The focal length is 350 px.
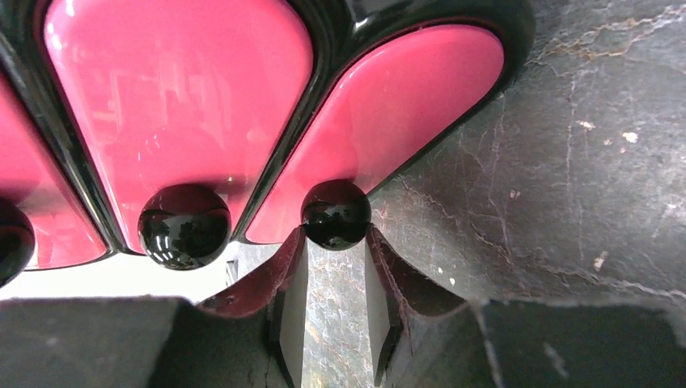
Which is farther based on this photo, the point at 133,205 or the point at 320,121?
the point at 133,205

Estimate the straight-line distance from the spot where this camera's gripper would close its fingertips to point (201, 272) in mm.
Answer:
553

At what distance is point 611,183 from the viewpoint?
3.45 inches

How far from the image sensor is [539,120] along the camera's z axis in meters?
0.104

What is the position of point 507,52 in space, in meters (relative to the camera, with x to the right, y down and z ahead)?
(0.042, -0.036, 0.087)

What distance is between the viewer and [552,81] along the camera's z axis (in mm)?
100

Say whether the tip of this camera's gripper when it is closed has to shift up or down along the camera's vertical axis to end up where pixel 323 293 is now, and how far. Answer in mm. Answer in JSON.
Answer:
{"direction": "down", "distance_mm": 55}

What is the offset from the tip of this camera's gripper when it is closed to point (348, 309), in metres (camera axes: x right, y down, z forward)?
(0.006, 0.055, 0.071)

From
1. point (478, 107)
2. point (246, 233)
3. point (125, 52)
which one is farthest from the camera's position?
point (246, 233)

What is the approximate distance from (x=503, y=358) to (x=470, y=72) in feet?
0.254

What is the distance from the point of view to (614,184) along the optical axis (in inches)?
3.43

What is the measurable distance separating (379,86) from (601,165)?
0.199ft

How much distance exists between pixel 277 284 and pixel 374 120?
5.3 centimetres

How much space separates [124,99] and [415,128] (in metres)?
0.080

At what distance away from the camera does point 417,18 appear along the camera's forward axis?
72mm

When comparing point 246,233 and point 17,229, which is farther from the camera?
point 246,233

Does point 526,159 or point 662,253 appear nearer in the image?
point 662,253

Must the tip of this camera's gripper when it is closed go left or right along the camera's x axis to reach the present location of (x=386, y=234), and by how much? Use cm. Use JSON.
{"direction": "right", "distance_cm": 2.4}

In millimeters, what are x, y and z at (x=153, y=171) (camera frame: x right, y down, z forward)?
(-57, -7, 106)

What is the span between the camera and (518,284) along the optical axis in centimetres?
11.2

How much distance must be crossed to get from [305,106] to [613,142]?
7.8 centimetres

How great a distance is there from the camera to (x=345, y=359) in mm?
227

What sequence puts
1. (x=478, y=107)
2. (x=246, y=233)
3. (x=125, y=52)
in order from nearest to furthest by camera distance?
(x=125, y=52) < (x=478, y=107) < (x=246, y=233)

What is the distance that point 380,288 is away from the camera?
0.088 m

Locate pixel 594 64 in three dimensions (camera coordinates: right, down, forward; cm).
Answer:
(6.6, -3.4, 9.0)

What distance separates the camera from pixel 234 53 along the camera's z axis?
0.070 metres
